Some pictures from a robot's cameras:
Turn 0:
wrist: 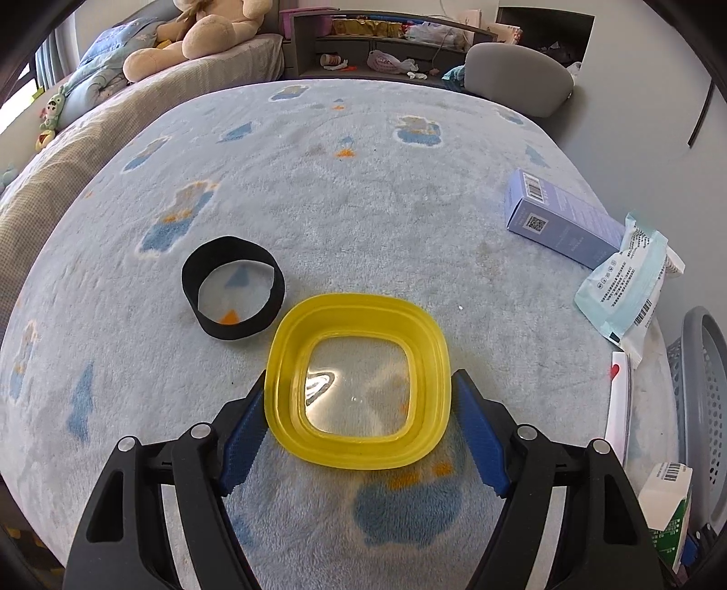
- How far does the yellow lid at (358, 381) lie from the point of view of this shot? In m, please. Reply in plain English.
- 0.122 m from the camera.
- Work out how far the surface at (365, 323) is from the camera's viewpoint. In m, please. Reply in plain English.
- 0.128 m or so.
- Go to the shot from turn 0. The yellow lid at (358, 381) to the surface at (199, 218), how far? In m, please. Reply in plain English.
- About 0.162 m.
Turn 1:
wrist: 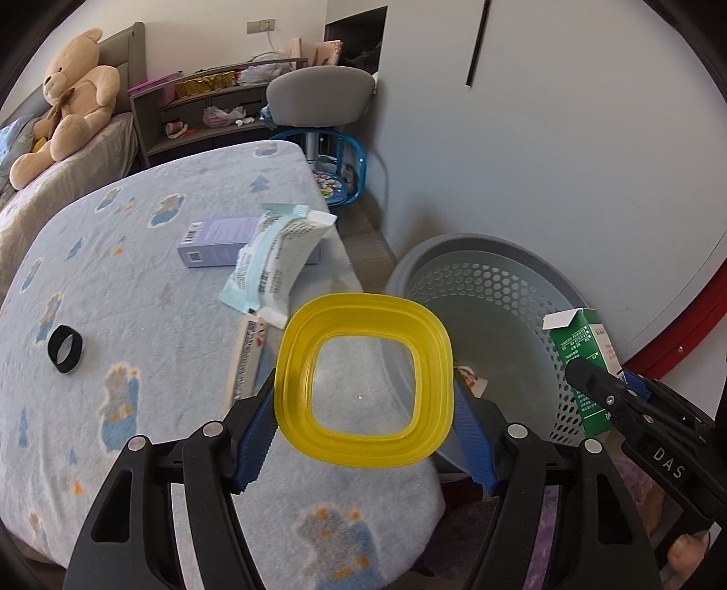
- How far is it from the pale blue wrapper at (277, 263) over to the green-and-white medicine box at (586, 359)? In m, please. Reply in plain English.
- Looks like 0.234 m.
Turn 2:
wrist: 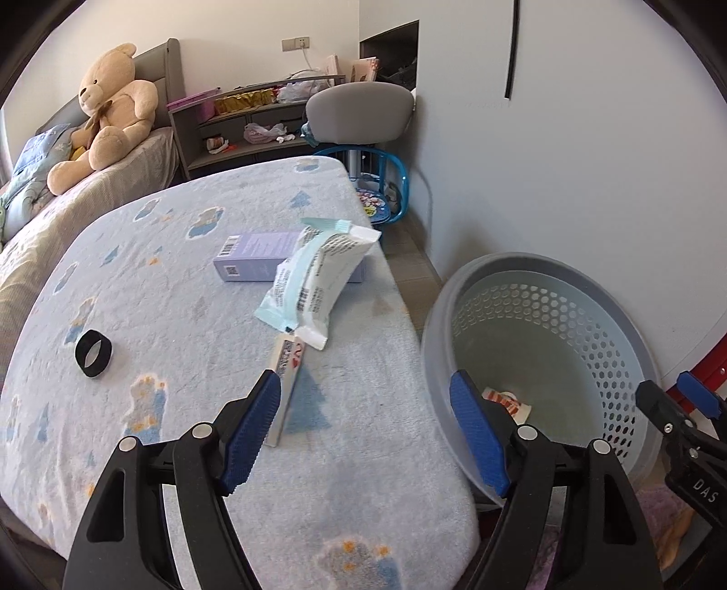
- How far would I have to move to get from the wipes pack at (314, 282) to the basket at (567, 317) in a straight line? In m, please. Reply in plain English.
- About 0.301 m apart.
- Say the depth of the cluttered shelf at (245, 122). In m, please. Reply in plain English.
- Close to 1.172 m.
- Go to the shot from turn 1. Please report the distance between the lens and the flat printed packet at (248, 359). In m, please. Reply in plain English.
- That's 0.195 m.
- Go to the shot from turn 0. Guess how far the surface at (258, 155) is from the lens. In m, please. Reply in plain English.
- Around 0.214 m.
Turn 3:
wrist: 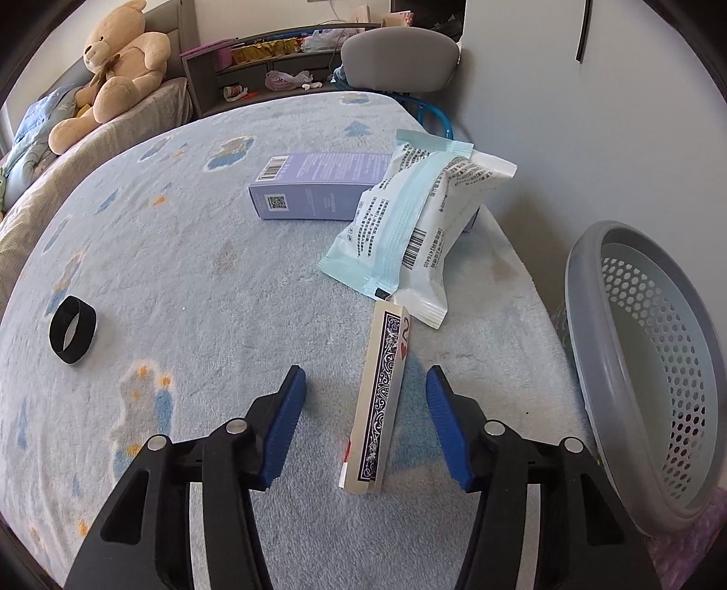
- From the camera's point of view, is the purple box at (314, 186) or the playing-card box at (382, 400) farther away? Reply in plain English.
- My answer is the purple box.
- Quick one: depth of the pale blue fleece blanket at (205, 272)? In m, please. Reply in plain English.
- Roughly 0.160 m from the viewpoint.
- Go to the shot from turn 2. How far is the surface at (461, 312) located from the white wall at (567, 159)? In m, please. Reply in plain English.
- That's roughly 0.333 m.
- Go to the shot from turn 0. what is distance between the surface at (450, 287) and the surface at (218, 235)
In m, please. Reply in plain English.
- Approximately 0.150 m.
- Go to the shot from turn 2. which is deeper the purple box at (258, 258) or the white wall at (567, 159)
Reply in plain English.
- The white wall sits farther back.
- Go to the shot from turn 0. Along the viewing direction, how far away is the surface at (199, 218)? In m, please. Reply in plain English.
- Close to 0.171 m.
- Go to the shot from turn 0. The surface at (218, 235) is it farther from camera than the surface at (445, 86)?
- No.
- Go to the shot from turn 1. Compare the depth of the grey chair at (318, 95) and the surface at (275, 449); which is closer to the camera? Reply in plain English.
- I'd say the surface at (275, 449).
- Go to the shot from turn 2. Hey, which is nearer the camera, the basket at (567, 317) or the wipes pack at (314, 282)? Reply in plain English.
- That would be the wipes pack.
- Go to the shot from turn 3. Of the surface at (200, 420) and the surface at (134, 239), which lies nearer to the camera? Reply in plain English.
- Looks like the surface at (200, 420).
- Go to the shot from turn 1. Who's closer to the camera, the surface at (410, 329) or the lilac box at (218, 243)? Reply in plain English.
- I'd say the surface at (410, 329).
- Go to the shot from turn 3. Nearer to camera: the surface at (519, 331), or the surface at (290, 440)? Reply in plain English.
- Pretty sure it's the surface at (290, 440).
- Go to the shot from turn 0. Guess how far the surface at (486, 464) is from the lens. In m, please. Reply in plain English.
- The camera is 0.071 m from the surface at (486, 464).
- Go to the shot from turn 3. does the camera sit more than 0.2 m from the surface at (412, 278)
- No.
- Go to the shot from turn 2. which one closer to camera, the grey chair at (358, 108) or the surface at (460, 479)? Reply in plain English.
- The surface at (460, 479) is nearer the lens.
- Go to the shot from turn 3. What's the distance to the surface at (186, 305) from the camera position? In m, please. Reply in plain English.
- 0.147 m or so.
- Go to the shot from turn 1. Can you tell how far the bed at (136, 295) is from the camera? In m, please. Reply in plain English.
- Maybe 0.228 m.
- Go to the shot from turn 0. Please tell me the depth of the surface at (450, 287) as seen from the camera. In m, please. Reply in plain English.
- I'd say 0.150 m.
